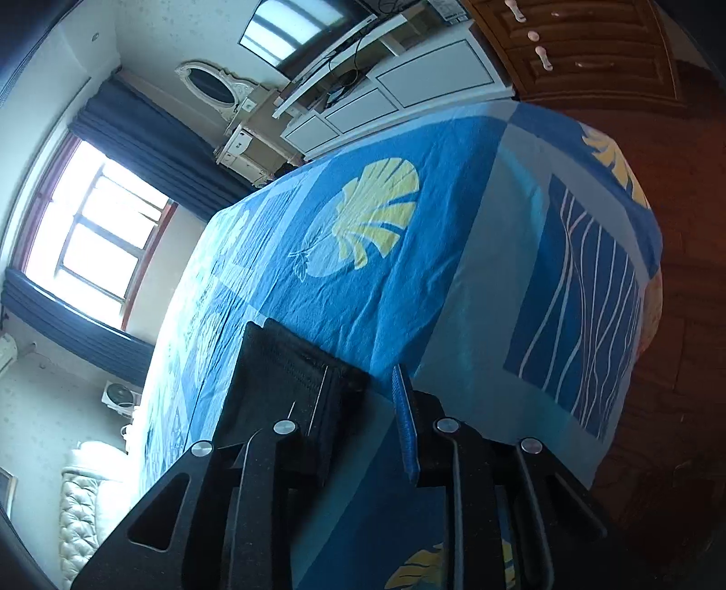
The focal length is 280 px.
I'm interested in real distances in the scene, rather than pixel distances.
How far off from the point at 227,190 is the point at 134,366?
2.223m

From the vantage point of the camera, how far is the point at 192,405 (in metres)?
0.350

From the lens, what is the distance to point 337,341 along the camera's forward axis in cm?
18.1

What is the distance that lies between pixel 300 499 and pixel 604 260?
0.239 m

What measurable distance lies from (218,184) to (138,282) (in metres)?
1.416

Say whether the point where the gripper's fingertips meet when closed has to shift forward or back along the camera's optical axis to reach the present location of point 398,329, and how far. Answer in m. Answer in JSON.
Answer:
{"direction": "forward", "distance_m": 0.022}

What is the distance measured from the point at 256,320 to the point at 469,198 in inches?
9.15

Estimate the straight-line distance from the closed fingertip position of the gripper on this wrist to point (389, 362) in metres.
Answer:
0.021

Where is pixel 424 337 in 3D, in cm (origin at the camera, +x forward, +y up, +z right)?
(14.0, -1.8, 2.9)

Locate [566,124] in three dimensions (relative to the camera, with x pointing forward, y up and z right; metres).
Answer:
(0.164, 0.164, 0.182)

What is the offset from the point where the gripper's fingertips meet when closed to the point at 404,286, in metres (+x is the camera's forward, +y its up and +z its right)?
(0.030, 0.046, 0.020)

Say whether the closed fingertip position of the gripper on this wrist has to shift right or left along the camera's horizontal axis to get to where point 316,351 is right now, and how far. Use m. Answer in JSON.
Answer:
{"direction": "left", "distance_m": 0.034}

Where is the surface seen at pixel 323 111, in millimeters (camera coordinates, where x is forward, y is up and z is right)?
(1243, 1046, -239)

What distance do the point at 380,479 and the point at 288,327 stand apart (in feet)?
0.485

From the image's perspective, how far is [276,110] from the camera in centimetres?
135.0

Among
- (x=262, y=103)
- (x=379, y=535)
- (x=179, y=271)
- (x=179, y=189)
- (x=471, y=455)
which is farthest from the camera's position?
(x=179, y=271)

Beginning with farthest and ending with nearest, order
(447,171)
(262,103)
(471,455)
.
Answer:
(262,103) → (447,171) → (471,455)

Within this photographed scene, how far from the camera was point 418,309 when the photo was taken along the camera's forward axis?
0.484 feet

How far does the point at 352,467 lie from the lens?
0.133 m

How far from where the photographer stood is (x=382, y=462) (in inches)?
4.92

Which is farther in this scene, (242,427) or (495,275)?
(242,427)

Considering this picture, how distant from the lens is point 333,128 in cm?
135.8

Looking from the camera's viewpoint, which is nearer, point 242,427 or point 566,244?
point 566,244

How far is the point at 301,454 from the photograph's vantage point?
7.2 centimetres

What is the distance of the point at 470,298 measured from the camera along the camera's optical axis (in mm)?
133

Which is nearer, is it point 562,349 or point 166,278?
point 562,349

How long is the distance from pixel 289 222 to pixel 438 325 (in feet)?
0.873
